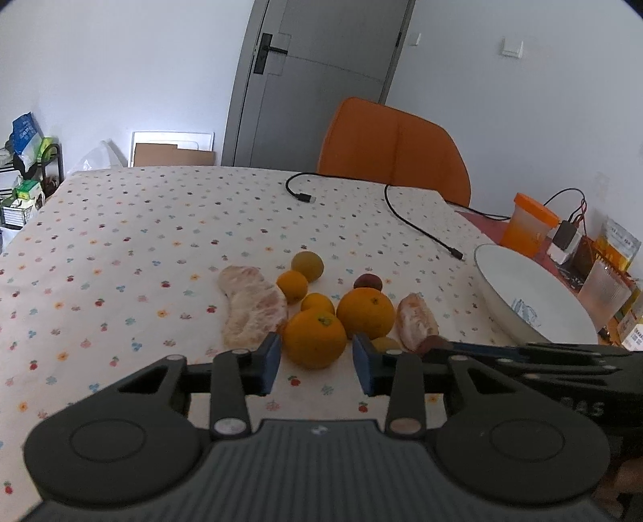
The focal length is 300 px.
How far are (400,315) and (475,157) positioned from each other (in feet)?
3.52

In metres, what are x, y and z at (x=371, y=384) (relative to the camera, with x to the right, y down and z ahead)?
(0.018, 0.040, 0.098)

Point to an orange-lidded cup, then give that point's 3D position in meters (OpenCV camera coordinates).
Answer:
(529, 225), at (0.369, -0.076, 0.428)

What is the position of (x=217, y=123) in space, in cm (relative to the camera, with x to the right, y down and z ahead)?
(-53.1, -75.7, 136.9)

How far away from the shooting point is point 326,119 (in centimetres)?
152.2

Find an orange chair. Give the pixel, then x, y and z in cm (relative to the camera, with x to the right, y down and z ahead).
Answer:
(394, 149), at (19.8, -31.5, 72.7)

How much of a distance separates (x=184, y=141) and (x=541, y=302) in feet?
5.24

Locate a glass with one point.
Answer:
(605, 297)

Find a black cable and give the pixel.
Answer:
(456, 253)

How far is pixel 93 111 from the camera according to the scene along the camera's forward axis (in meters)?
1.05

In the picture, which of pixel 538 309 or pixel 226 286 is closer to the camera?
pixel 226 286

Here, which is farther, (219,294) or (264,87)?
(264,87)

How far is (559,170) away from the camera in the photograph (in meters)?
0.68

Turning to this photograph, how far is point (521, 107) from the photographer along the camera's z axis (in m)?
0.77

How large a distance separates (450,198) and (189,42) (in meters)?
1.38

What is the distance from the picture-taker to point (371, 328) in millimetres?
197

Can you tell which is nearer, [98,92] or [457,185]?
[457,185]

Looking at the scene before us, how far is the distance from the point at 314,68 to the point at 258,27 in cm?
38.2

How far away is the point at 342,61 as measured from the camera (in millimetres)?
1333

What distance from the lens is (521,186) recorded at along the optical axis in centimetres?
83.2

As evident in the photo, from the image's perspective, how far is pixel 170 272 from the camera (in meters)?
0.22
